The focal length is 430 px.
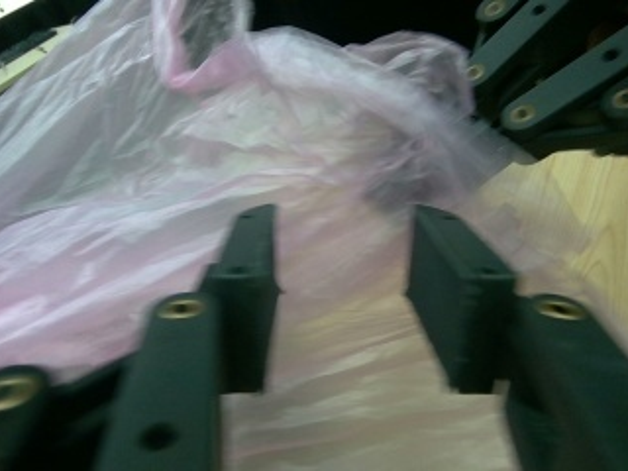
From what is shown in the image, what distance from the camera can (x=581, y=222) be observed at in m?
0.357

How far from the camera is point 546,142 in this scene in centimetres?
12.1

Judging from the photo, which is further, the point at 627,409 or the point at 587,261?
the point at 587,261

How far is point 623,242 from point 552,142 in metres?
0.291

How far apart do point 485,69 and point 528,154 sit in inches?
1.31

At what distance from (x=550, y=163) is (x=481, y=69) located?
0.348 metres

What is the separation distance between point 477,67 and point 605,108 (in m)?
0.038

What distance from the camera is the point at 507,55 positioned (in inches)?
4.96

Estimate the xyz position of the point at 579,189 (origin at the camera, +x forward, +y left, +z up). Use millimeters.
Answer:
(394, -246, 43)

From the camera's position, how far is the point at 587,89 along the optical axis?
0.359 ft

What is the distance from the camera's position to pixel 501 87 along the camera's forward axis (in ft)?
0.440

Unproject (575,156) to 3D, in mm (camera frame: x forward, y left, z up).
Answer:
(421, -259, 79)

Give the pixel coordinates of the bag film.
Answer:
[140,197]

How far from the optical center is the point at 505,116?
0.121 m

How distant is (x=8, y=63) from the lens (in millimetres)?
1396

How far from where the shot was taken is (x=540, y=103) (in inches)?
4.58
